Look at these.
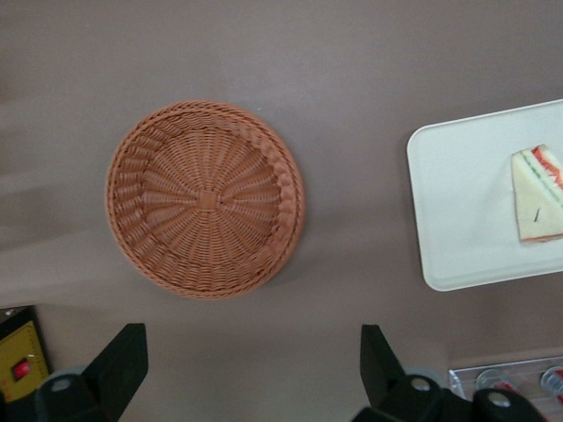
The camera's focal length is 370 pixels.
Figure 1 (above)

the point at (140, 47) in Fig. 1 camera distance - 549 mm.
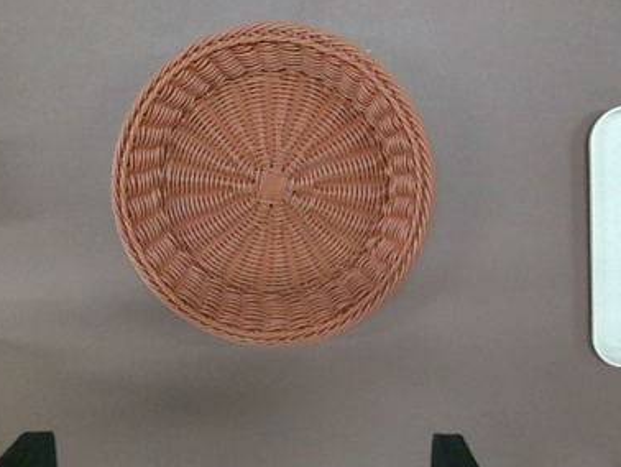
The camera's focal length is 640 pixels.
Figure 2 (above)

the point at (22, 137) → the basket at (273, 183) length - 253 mm.
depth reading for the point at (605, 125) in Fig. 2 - 627 mm.
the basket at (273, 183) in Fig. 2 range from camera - 619 mm.
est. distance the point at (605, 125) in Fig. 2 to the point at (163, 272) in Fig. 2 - 451 mm.
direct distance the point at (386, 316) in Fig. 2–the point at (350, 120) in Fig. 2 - 202 mm.
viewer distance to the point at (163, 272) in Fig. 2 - 601 mm.
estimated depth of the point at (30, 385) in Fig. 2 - 660 mm.
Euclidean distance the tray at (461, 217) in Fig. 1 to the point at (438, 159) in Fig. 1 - 100 mm.
